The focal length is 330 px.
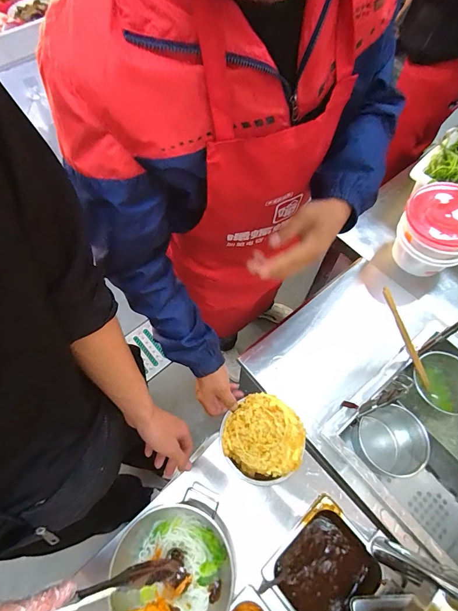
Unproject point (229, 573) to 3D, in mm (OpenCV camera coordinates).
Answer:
(1, 436, 528)

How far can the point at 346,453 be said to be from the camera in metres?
0.62

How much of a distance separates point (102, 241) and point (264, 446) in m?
0.42

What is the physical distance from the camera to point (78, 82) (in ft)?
1.00

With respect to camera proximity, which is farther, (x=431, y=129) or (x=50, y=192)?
(x=431, y=129)

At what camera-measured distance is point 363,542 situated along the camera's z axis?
557 millimetres

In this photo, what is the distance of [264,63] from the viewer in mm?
346

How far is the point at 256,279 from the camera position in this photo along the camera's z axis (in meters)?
0.71

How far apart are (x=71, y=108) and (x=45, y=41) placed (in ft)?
0.19

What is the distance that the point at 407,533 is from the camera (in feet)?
1.89

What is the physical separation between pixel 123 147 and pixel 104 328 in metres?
0.22

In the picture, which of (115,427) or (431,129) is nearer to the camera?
(115,427)

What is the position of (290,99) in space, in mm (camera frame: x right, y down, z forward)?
(73, -243, 388)

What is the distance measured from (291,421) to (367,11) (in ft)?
1.84

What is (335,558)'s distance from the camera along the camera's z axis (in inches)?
23.16

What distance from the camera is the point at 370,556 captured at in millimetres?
550

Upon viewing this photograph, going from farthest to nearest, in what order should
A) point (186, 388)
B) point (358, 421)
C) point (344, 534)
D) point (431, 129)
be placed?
point (186, 388) → point (431, 129) → point (358, 421) → point (344, 534)

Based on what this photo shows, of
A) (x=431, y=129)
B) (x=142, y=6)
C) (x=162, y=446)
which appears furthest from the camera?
(x=431, y=129)

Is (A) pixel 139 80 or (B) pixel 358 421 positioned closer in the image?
(A) pixel 139 80

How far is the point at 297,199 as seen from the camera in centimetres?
50.2

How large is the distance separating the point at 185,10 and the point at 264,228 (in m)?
0.30

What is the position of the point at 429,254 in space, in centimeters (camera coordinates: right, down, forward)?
(44.5, -11.2, 72.7)

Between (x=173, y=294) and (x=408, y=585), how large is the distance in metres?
0.60
